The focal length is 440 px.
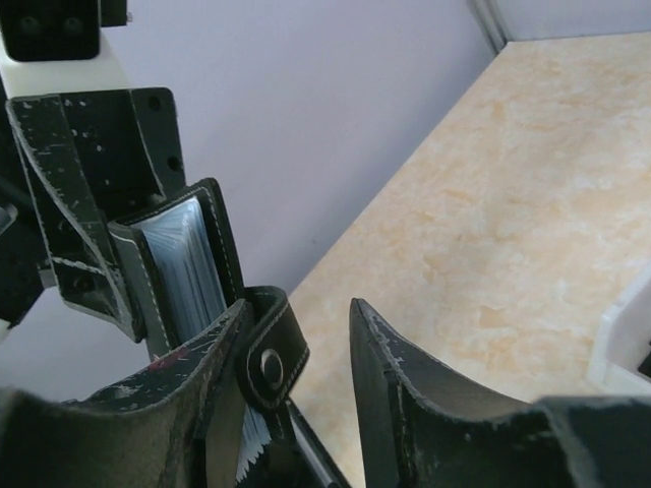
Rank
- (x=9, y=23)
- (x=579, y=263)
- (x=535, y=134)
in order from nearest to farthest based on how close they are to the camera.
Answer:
(x=9, y=23), (x=579, y=263), (x=535, y=134)

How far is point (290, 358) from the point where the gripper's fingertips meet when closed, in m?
0.021

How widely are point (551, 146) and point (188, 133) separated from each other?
1.667ft

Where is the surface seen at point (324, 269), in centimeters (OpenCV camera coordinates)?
(-0.1, 4.3, 73.4)

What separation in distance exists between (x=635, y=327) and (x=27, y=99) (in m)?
0.437

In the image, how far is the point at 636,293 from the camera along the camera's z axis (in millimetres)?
345

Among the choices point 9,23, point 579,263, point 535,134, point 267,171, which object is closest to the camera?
point 9,23

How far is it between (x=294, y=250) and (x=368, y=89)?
307mm

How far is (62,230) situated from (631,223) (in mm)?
516

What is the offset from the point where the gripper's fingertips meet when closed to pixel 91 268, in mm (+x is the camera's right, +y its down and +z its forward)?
(-105, -9, 59)

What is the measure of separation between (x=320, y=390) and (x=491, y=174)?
1.262 feet

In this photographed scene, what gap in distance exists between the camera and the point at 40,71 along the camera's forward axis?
20.2cm

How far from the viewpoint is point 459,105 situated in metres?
0.783

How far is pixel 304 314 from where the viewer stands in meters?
0.697

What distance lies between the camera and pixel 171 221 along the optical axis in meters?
0.152

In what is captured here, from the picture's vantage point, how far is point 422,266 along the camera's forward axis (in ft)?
1.993

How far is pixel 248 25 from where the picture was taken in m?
0.634

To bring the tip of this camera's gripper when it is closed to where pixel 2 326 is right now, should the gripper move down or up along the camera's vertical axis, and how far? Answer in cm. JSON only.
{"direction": "down", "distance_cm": 3.7}

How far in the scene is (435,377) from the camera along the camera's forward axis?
0.083 meters

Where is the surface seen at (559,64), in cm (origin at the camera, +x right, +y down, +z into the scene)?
(36.2, -27.7, 68.4)

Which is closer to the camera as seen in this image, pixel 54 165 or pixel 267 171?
pixel 54 165

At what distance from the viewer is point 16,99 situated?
0.189 metres

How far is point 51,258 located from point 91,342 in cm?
53.9

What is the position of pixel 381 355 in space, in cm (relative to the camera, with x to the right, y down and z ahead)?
(1.2, 2.4, 9.5)

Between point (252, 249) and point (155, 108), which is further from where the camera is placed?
point (252, 249)

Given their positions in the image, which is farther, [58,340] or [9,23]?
[58,340]

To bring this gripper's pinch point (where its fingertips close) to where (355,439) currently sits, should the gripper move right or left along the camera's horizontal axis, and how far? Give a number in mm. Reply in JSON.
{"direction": "right", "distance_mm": 43}
